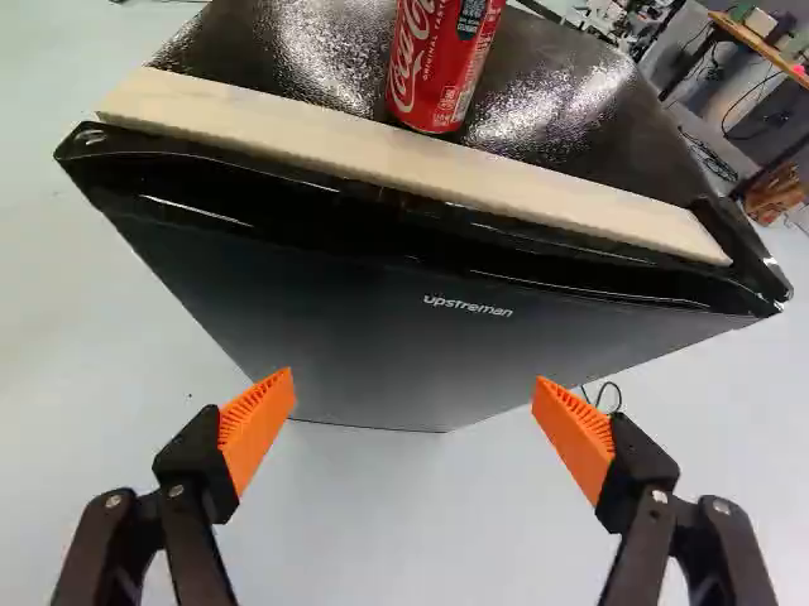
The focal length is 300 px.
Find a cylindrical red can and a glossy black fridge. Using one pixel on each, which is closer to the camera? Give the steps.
Cylindrical red can: at (439, 63), depth ≈ 17.0 cm
Glossy black fridge: at (367, 330), depth ≈ 27.9 cm
Depths: 17.0 < 27.9
Closer to the camera: cylindrical red can
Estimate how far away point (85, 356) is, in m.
0.751
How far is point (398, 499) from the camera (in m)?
0.812
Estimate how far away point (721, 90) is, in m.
2.207
